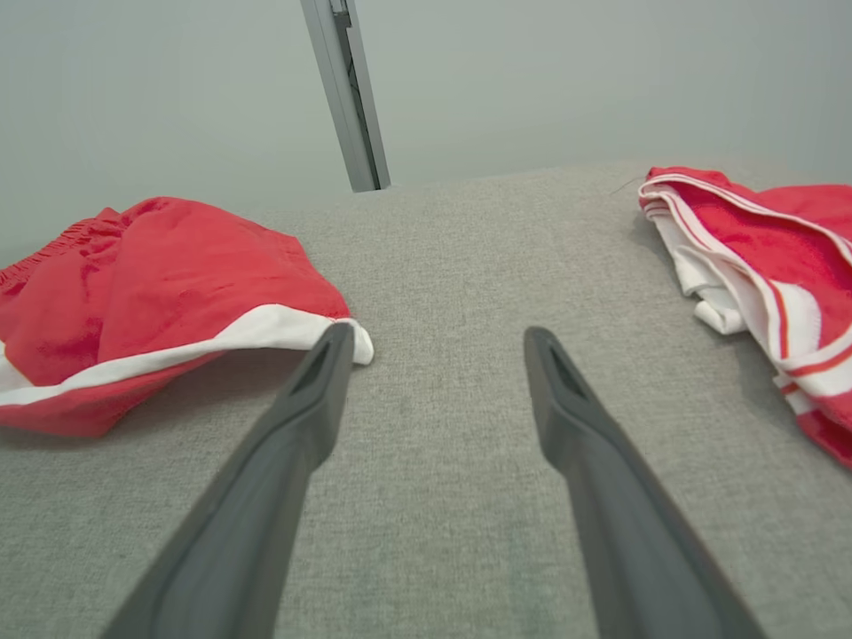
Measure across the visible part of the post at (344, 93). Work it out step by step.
Real size ≈ 6.6 cm
Endpoints: (327, 97), (372, 88)
Apparent size = √((372 − 327)² + (97 − 88)²) = 46 px
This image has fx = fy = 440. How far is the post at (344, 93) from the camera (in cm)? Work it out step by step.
Depth = focal length × real size / apparent size = 440 × 6.6 / 46 = 63.1 cm
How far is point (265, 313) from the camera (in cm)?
19.0
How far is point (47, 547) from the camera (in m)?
0.161
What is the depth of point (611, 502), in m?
0.066
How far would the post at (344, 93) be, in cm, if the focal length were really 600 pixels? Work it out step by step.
Depth = focal length × real size / apparent size = 600 × 6.6 / 46 = 86.1 cm
